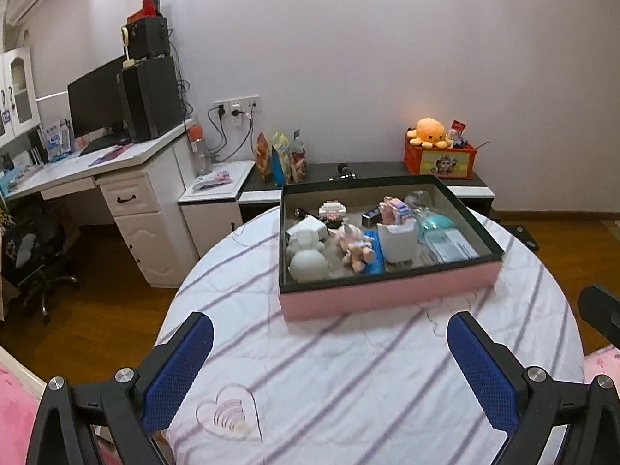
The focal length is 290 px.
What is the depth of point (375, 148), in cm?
141.5
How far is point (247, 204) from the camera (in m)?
1.194
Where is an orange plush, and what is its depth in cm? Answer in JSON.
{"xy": [427, 133], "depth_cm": 117.2}
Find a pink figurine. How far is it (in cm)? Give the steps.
Pixel: (351, 239)
Endpoints: (345, 221), (364, 267)
Size in the image = sqrt((364 - 345)^2 + (267 - 221)^2) = 50 px
Actual size ≈ 6.7 cm
Depth = focal length * actual size / size in the image = 290 * 6.7 / 50 = 38.9 cm
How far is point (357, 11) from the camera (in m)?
1.012
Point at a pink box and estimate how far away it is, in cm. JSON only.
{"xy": [420, 281], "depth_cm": 30.5}
